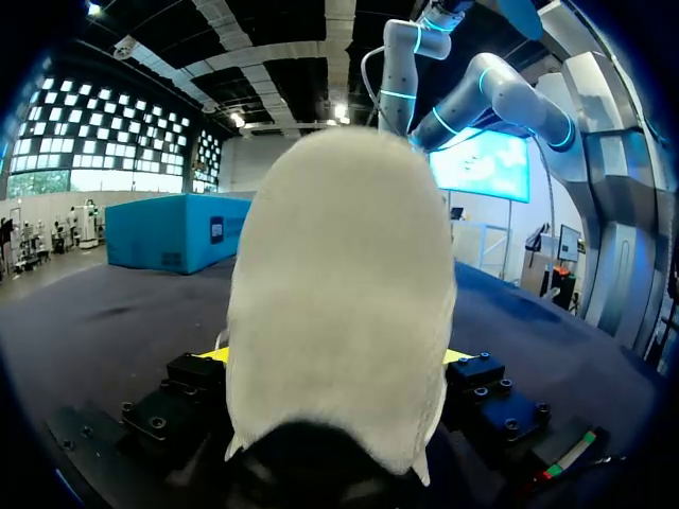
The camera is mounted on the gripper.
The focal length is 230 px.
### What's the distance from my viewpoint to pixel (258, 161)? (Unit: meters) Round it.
7.2 m.

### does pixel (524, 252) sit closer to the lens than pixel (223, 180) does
Yes.

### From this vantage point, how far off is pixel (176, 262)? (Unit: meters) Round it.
0.3 m.

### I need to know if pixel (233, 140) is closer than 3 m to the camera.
No.

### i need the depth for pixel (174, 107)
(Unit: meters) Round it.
4.2 m.

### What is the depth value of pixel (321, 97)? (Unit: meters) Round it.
5.0 m.

